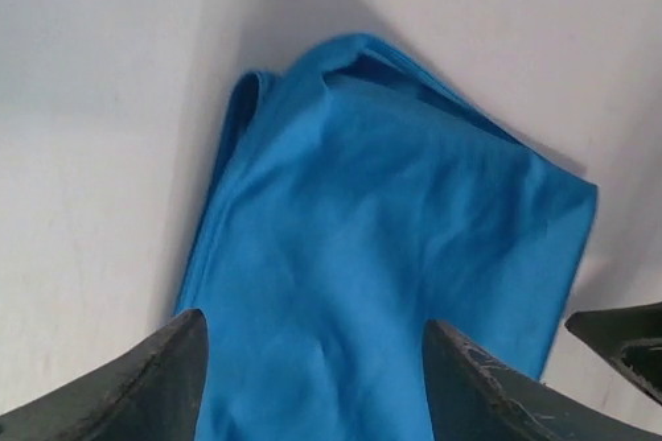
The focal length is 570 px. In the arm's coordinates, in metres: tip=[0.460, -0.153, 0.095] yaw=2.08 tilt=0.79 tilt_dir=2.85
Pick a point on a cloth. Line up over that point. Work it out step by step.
Cloth: at (391, 221)
Going straight down, the gripper lands at: (195, 255)
Offset right in the picture ≈ 0.093 m
Offset up in the picture ≈ -0.002 m
Picture right, in the arm's axes = (cos(yaw), sin(yaw)) = (cos(2.08), sin(2.08)) = (-0.487, 0.873)
Picture up, in the arm's axes = (-sin(yaw), cos(yaw)) = (-0.873, -0.487)
Move = offset right × picture right + offset up × picture up = 0.093 × (-0.487, 0.873) + (-0.002) × (-0.873, -0.487) = (-0.044, 0.082) m
Goal = tip + move = (0.460, -0.153) + (-0.044, 0.082) = (0.416, -0.071) m
Length of the move = √((-0.044)² + 0.082²) = 0.093 m
Lined up before the move (within 0.02 m)? 0.093 ≥ 0.02, so no
